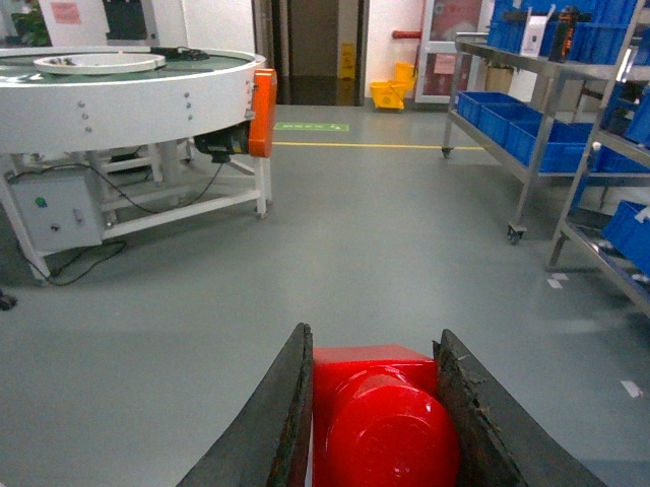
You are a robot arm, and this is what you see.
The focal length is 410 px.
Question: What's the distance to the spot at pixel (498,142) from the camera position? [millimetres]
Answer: 2476 millimetres

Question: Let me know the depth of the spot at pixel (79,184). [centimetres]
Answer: 165.7 centimetres

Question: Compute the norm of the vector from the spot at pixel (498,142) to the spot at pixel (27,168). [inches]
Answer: 97.2 inches

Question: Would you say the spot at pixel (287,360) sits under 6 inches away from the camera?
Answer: yes

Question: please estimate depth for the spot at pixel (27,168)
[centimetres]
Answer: 179.3 centimetres

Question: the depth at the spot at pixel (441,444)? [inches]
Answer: 2.9 inches

